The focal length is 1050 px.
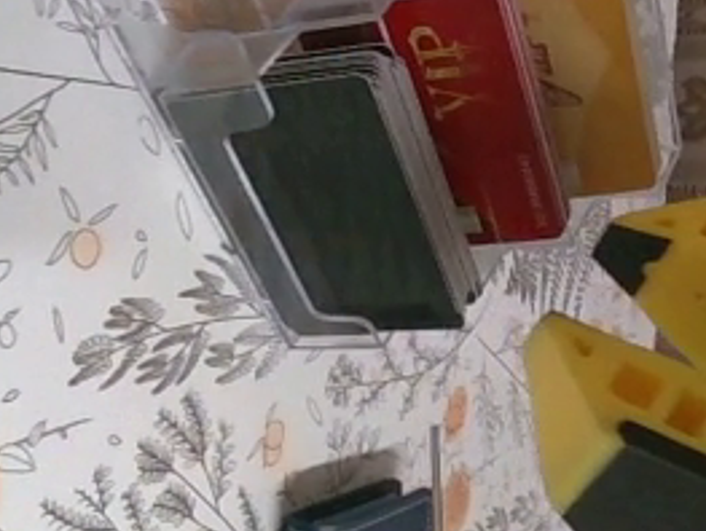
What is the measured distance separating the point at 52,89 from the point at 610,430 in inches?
5.54

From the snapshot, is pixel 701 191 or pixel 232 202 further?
pixel 701 191

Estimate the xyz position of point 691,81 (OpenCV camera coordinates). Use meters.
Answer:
(0.250, -0.136, 0.755)

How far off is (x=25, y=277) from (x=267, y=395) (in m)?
0.102

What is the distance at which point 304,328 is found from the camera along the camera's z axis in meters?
0.316

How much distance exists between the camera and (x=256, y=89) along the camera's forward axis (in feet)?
0.836

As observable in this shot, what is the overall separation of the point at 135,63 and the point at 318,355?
12.1 centimetres

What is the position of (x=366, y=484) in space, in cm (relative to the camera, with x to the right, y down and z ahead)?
(0.5, 7.7, 37.2)

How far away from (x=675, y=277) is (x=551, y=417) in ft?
0.173

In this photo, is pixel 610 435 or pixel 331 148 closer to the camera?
pixel 610 435

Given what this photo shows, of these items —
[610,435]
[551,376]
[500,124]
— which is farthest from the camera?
[500,124]

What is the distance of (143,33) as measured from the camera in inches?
10.13

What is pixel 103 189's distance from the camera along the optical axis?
25.1cm

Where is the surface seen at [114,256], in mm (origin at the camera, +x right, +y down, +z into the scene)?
(-57, -2, 256)

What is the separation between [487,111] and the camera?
0.273 meters

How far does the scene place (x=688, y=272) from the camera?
0.248 m

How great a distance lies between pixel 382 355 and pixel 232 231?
4.13 inches

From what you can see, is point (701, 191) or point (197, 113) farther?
point (701, 191)

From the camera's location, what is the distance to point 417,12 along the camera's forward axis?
0.255 meters

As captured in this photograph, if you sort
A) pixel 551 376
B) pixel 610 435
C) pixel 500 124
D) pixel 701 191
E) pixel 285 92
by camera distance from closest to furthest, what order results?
pixel 610 435 → pixel 551 376 → pixel 285 92 → pixel 500 124 → pixel 701 191

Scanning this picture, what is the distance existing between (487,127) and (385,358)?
0.124 meters

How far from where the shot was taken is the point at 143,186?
262mm

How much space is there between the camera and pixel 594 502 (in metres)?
0.218
